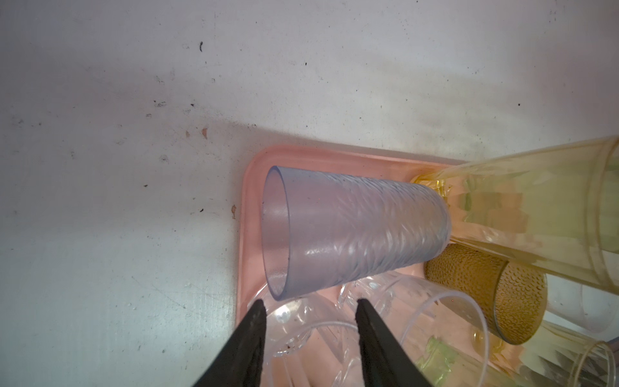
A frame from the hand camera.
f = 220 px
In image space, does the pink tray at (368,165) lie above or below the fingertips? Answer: Above.
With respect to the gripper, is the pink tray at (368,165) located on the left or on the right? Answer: Right.
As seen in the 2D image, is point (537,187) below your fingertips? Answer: No.
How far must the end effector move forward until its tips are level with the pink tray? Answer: Approx. 0.148 m.
